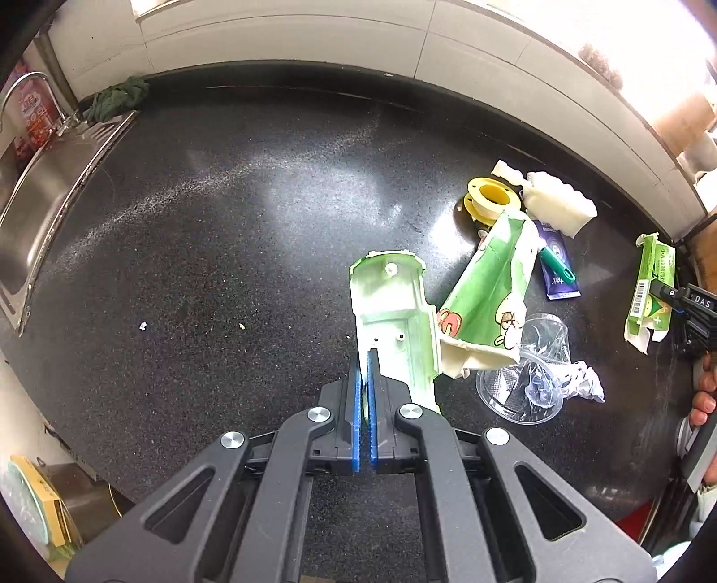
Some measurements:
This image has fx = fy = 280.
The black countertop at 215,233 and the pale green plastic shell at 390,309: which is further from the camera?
The black countertop

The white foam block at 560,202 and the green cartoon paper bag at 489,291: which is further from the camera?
The white foam block

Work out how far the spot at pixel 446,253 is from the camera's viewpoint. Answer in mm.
236 mm

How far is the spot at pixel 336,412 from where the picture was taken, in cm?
8.4 cm

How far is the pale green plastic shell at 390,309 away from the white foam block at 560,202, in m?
0.235 m

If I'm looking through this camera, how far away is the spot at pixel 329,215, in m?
0.236 m

